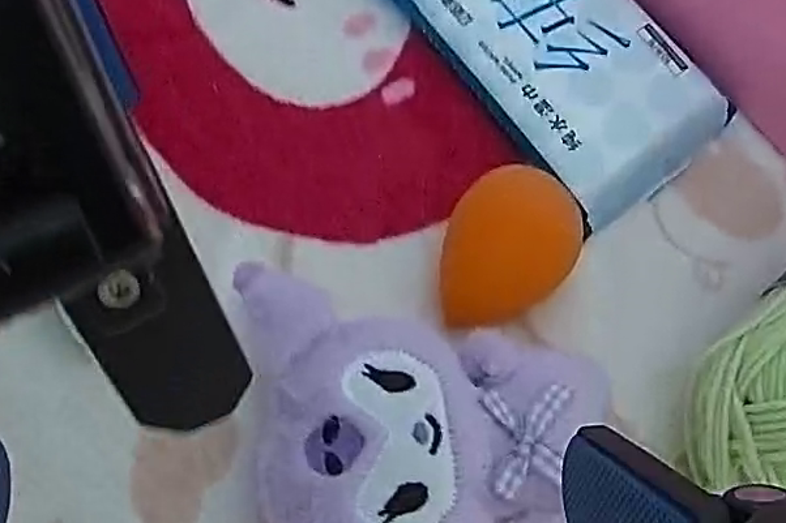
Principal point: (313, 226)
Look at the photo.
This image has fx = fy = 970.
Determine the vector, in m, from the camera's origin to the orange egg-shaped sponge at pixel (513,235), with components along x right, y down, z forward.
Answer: 0.065, 0.003, 0.275
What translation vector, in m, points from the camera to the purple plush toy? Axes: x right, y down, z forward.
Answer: 0.029, 0.054, 0.232
